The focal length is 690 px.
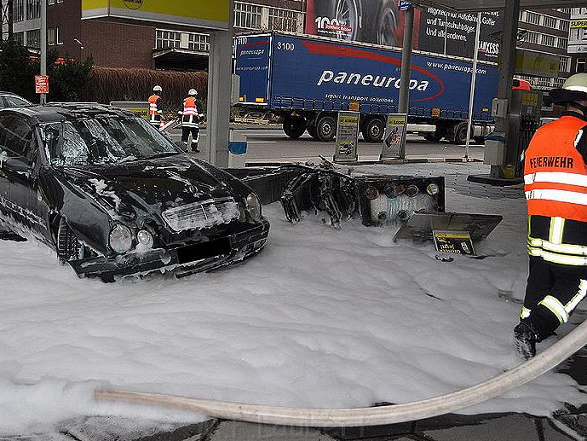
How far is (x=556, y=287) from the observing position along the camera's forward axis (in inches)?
175

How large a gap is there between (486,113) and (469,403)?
3341 centimetres

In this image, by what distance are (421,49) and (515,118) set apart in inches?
2252

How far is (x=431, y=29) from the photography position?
69.7 meters

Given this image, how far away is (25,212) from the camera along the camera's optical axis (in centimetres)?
637

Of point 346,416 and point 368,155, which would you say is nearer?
point 346,416

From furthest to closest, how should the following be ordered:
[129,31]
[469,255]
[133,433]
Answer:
[129,31] → [469,255] → [133,433]

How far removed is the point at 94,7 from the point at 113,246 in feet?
18.6

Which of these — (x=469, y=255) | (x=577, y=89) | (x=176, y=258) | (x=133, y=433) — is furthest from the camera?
(x=469, y=255)

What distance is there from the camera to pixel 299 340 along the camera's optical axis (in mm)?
4486

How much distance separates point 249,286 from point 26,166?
2.47 m

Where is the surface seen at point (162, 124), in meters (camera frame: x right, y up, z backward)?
(-4.36, 3.20, -22.88)

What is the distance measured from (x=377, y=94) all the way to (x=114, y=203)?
26.0 metres

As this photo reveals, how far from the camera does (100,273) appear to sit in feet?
18.0

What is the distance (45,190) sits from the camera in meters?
6.01

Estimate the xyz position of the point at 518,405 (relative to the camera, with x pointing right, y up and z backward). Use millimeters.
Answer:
(1246, -1025, -3840)

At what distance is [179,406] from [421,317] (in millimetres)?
2238

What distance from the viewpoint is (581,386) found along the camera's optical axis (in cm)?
417

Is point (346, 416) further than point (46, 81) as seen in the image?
No

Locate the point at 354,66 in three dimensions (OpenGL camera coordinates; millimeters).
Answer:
(2623, 6563, -29616)

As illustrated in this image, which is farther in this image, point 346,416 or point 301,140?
point 301,140

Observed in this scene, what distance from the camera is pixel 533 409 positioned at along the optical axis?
381 centimetres

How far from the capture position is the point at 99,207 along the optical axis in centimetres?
552
